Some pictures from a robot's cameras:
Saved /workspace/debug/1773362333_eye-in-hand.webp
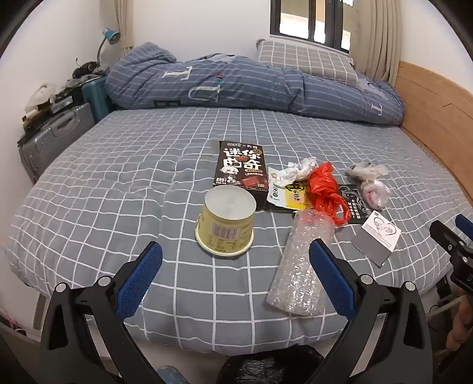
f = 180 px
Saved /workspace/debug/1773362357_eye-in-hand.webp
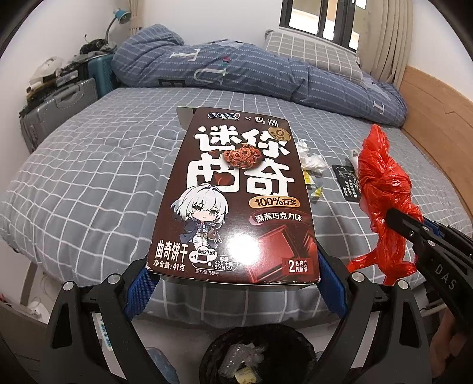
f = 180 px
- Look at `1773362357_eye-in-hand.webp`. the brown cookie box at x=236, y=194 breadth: 3.5 inches
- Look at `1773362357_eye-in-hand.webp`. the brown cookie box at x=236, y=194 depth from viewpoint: 4.1 inches
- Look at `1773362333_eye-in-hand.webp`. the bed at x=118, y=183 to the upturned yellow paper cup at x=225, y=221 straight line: 11.5 inches
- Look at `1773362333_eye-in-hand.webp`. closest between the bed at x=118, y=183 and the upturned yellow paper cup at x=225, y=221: The upturned yellow paper cup
